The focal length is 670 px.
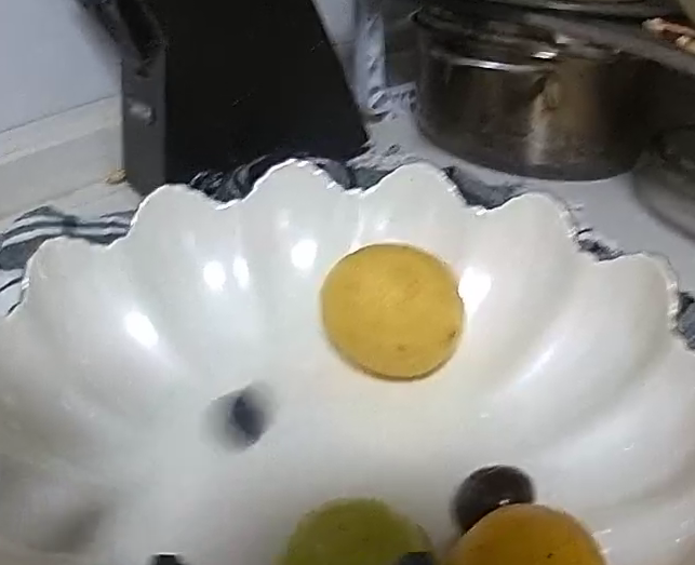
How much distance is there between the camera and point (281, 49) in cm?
43.0

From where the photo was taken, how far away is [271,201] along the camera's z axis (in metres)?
0.319

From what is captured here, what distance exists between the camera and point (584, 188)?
1.552 ft

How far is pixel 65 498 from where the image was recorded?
0.733ft

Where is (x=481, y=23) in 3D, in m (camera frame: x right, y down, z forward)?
(0.097, -0.188, 0.449)

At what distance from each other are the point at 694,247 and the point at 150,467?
363 millimetres

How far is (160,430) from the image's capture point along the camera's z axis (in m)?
0.262

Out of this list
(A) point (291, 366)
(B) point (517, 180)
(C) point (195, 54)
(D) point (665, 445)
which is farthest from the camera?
(B) point (517, 180)

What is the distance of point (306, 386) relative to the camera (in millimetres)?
284

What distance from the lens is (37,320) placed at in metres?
0.258

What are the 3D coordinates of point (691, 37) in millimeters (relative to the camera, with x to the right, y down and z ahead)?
(214, -161, 359)

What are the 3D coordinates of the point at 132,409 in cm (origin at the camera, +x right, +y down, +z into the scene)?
(-9.1, 5.3, 26.8)

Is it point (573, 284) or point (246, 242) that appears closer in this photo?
point (573, 284)

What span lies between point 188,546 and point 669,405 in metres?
0.178

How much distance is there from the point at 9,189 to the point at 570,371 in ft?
1.357

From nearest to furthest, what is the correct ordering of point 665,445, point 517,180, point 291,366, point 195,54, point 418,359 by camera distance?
point 665,445, point 418,359, point 291,366, point 195,54, point 517,180

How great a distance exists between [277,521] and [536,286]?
148 millimetres

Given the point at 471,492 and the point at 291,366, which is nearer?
the point at 471,492

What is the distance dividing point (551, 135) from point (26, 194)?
39.2 cm

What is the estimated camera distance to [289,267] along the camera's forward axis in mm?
316

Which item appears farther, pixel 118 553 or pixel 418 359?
pixel 418 359

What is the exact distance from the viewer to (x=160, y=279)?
0.983 ft

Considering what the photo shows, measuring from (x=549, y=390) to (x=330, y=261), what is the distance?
118mm
